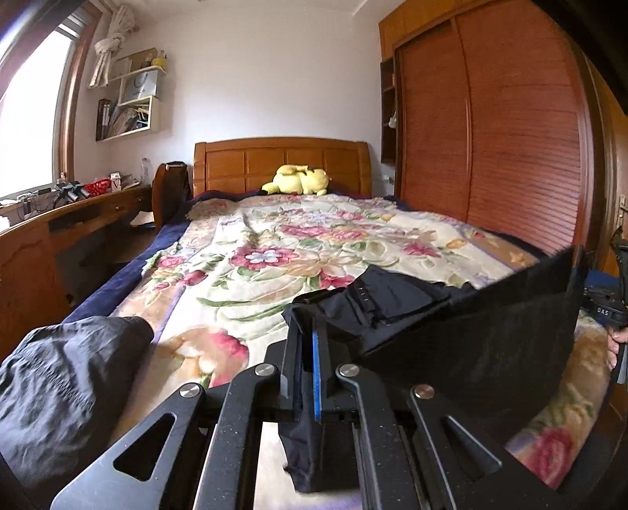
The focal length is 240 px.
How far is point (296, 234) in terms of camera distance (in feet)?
3.175

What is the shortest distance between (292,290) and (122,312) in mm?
394

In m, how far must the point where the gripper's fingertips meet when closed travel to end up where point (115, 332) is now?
0.325

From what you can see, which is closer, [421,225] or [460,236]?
[460,236]

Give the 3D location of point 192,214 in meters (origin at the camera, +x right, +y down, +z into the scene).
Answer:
(-0.681, -0.293, 1.304)

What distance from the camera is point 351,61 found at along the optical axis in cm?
161.1

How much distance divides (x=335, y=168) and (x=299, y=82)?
0.829 metres

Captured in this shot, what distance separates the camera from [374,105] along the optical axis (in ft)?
5.915

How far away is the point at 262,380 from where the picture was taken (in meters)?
0.071

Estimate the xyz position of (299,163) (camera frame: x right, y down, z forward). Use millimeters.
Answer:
(-61, -788, 1784)

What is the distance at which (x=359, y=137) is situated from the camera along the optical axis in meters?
1.888

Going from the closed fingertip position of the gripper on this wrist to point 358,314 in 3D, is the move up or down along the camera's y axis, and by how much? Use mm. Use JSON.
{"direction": "down", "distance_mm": 55}

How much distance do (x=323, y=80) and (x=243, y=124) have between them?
2.602 feet

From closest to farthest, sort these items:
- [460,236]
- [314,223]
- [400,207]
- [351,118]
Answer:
[460,236] < [314,223] < [400,207] < [351,118]

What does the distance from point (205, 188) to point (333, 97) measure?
4.301 feet

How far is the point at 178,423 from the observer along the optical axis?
0.049 meters

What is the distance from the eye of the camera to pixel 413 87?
1.278 m

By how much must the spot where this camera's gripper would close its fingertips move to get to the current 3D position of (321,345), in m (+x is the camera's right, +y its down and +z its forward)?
(0.006, -0.002, -0.038)

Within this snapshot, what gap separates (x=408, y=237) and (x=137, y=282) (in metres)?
0.958

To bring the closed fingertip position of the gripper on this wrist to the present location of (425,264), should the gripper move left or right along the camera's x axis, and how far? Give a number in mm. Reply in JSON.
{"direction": "right", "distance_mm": 349}

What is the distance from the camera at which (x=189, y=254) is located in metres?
0.755

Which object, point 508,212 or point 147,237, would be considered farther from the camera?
point 147,237

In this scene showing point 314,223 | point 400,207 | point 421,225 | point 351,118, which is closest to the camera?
point 421,225

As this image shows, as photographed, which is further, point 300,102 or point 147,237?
point 300,102

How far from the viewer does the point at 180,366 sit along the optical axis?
30.4 centimetres

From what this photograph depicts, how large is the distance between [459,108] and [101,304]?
1732 mm

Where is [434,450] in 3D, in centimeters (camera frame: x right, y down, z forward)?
(3.1, 4.6, 4.0)
